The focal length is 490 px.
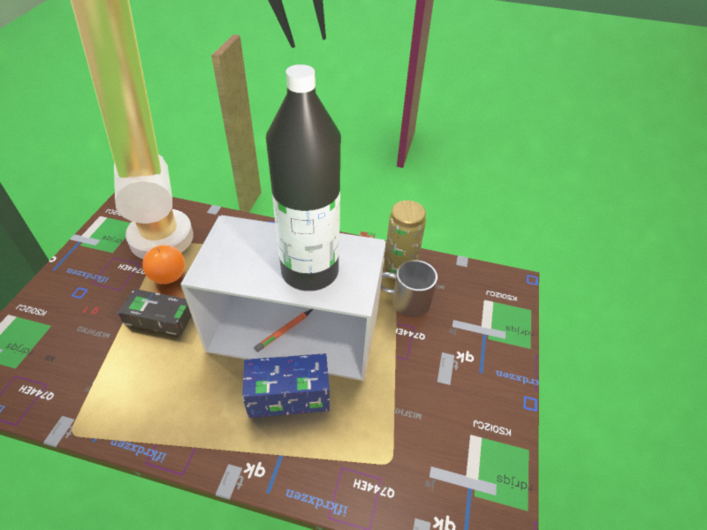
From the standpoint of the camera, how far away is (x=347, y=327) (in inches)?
34.90

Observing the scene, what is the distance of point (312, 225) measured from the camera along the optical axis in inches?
24.31

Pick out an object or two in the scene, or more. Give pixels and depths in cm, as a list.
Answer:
- marker (282, 330): 86.3 cm
- box (155, 312): 85.8 cm
- jar (404, 234): 89.4 cm
- bottle (305, 184): 56.8 cm

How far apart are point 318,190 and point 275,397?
1.095ft

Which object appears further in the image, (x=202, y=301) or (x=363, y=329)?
(x=363, y=329)

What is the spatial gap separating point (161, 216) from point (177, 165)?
1.902 m

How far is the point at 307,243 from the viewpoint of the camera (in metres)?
0.639

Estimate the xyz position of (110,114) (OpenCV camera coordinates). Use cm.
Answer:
(-38.9, -24.1, 77.8)

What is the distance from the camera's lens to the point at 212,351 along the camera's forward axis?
843 mm

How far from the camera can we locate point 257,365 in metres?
0.754

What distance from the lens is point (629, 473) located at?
1.620 m

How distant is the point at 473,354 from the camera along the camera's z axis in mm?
863

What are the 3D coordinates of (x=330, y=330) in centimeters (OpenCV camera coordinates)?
(-4.2, 11.9, 88.0)

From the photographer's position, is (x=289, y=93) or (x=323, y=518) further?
(x=323, y=518)

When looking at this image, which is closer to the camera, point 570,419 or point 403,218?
point 403,218

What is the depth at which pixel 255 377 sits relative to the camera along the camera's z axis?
73.9 cm

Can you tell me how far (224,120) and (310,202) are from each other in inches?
62.81

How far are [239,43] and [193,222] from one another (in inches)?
46.68
